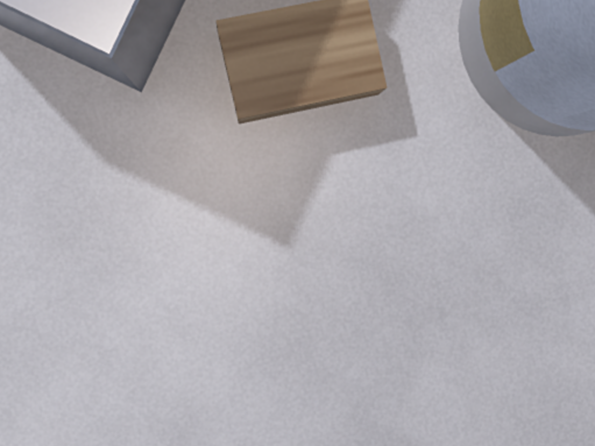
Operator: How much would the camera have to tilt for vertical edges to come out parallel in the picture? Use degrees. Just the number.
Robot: 86
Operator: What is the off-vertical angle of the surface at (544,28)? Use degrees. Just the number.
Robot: 0
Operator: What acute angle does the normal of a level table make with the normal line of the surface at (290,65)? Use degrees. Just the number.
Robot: 0
